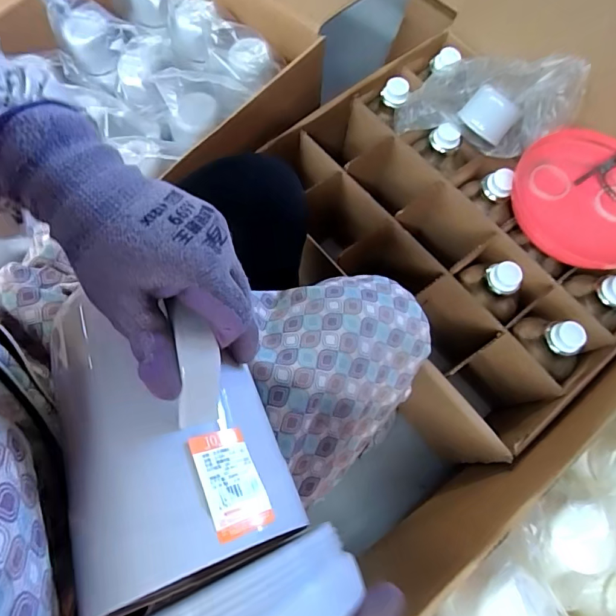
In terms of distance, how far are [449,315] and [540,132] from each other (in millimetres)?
318

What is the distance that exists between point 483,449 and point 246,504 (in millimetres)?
489

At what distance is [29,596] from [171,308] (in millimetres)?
144

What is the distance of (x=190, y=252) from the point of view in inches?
8.52

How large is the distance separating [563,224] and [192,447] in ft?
2.176

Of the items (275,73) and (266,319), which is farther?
(275,73)

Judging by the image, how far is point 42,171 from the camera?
0.203 metres

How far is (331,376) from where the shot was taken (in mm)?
355

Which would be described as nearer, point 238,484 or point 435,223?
point 238,484

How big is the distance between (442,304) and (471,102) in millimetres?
341

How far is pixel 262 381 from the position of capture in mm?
346

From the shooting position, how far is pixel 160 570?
0.201 meters

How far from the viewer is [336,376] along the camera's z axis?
1.172ft

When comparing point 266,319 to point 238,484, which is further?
point 266,319

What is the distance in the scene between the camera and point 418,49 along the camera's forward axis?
2.617 feet

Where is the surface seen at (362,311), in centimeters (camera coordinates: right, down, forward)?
(4.8, 0.3, 37.8)

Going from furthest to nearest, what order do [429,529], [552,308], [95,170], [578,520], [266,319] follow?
[552,308] → [429,529] → [578,520] → [266,319] → [95,170]

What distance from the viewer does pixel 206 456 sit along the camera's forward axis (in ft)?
0.760

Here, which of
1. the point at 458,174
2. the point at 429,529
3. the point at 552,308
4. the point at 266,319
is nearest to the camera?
the point at 266,319

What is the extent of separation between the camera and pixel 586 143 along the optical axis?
2.215 ft

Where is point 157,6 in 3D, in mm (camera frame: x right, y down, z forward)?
(-283, -566, 801)

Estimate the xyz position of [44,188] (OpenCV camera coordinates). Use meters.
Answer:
(-0.126, -0.058, 0.204)

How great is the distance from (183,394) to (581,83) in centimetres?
73.7
